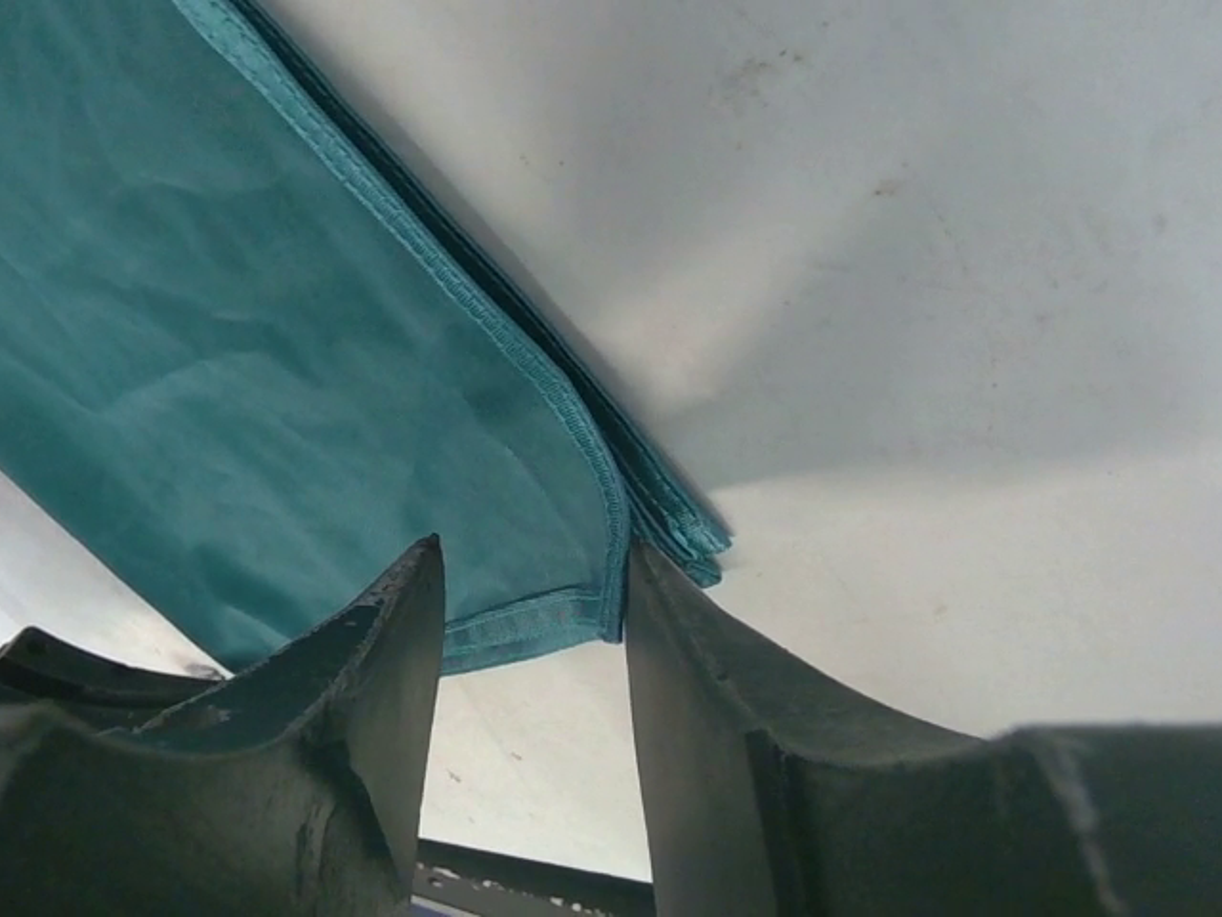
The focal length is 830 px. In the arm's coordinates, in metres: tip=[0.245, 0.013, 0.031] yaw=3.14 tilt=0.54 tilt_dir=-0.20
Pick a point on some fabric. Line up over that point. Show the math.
Fabric: pixel (121, 253)
Where the gripper would land: (582, 487)
Error right in the image ≈ -0.124 m
Error up in the image ≈ 0.015 m
Image right, in the arm's axes = (cos(yaw), sin(yaw)) = (cos(3.14), sin(3.14)) = (-1.000, 0.002)
Image up, in the arm's axes = (-sin(yaw), cos(yaw)) = (-0.002, -1.000)
Move = error right · image right + error up · image up = -0.124 · (-1.000, 0.002) + 0.015 · (-0.002, -1.000) = (0.124, -0.015) m
Goal = tip + move = (0.245, 0.013) + (0.124, -0.015) = (0.369, -0.002) m
Length of the move = √(0.124² + (-0.015)²) = 0.125 m
Lined up before the move (within 0.02 m)? 0.125 ≥ 0.02, so no
